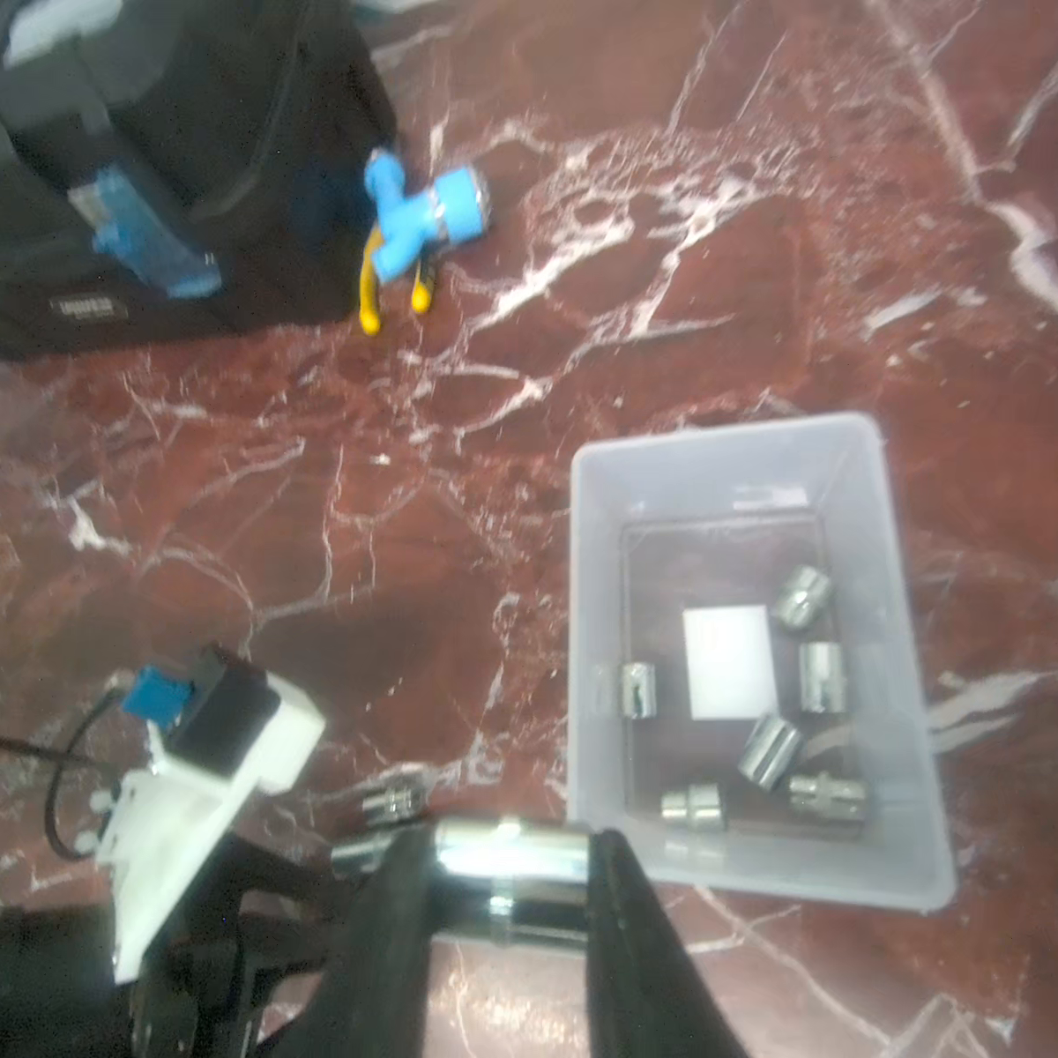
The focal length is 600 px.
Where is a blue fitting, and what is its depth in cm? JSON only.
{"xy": [444, 214], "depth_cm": 37.4}
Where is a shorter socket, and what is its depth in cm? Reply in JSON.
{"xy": [774, 743], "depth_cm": 24.3}
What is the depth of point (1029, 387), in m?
0.263
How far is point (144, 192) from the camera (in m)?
0.311
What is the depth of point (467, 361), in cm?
37.2
